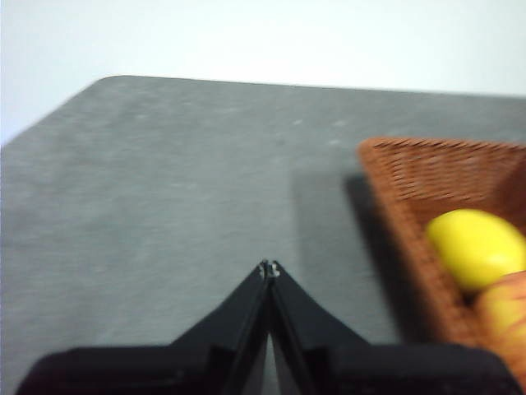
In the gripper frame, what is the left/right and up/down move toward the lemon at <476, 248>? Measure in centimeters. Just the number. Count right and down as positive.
[+14.0, +4.9]
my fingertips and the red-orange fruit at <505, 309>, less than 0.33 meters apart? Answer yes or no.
yes
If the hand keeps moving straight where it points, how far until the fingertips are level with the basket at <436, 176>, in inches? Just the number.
10.3
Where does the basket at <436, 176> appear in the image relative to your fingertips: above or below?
above
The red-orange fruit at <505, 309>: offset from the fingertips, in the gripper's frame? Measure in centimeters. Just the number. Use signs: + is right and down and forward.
[+12.5, +5.2, +4.9]
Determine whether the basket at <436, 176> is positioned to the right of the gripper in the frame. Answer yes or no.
yes
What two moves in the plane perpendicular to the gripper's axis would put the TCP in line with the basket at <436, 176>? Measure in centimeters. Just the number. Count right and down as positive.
[+17.5, +4.5]
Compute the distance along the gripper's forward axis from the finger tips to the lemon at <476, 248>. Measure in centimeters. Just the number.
11.2
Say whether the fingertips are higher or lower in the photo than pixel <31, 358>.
higher
